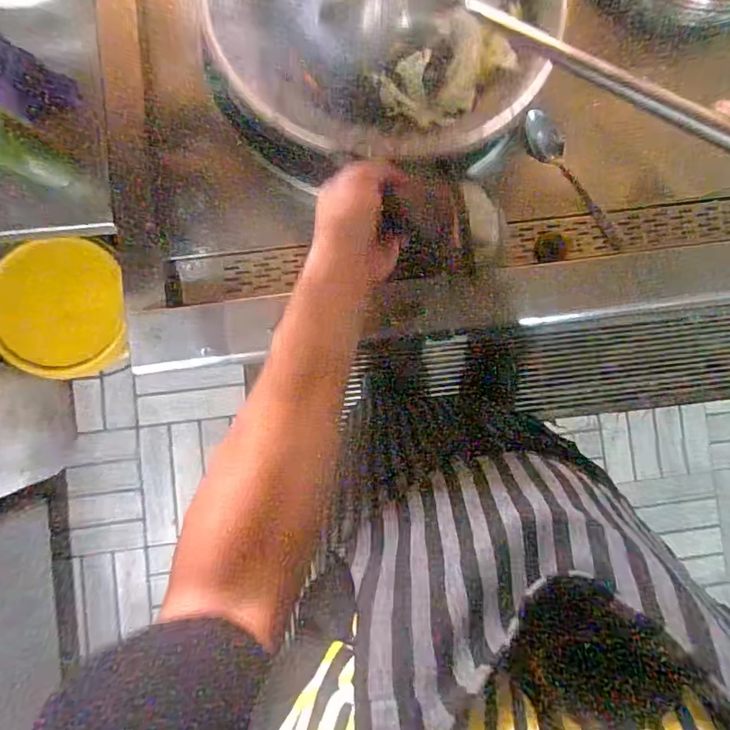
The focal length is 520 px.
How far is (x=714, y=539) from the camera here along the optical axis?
1.388 m

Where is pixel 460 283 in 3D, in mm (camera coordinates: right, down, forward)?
(92, -81, 476)

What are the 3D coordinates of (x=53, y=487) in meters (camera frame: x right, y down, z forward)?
(-0.720, 0.269, 1.379)

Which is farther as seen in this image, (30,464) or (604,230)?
(30,464)

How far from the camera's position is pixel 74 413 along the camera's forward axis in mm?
1391

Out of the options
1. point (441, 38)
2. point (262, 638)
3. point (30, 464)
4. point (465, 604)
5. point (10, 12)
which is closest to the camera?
point (465, 604)

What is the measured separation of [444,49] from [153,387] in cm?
119.3

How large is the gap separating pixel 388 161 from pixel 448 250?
3.86 inches

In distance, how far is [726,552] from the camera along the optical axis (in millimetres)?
1390

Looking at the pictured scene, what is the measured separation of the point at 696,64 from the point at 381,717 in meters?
0.809

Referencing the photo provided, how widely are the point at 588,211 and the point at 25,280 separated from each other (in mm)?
1059

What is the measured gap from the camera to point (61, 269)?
3.736 ft

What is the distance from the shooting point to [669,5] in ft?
1.932

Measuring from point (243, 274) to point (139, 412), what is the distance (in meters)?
0.955

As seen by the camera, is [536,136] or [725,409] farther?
[725,409]

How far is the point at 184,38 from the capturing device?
62.6 cm

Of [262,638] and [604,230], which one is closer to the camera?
[262,638]

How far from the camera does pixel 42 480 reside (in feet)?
4.392

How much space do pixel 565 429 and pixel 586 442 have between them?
71 millimetres

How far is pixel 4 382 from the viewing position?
3.826ft

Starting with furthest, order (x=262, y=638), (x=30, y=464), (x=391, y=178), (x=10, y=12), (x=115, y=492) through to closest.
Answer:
(x=115, y=492) → (x=30, y=464) → (x=10, y=12) → (x=391, y=178) → (x=262, y=638)

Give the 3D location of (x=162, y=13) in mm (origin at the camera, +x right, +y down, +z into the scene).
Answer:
(-245, -435, 618)

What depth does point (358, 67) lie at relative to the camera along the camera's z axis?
498 millimetres
